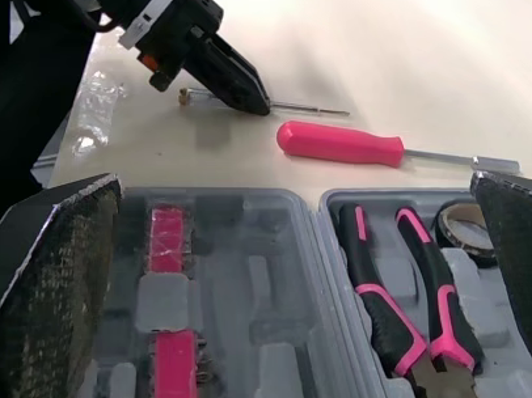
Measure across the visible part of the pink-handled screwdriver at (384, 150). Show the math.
Actual size ≈ 17.3 cm
Edges: (277, 136), (519, 169)
Size in pixels = sqrt((519 - 277)^2 + (169 - 136)^2) = 244 px
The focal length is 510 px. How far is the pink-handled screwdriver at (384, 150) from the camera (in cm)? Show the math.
Distance = focal length * actual size / size in pixels = 510 * 17.3 / 244 = 36.2 cm
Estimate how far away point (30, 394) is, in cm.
6.3
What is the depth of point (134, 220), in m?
0.277
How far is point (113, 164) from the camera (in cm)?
32.8
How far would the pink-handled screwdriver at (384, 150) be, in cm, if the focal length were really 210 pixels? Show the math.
Distance = focal length * actual size / size in pixels = 210 * 17.3 / 244 = 14.9 cm
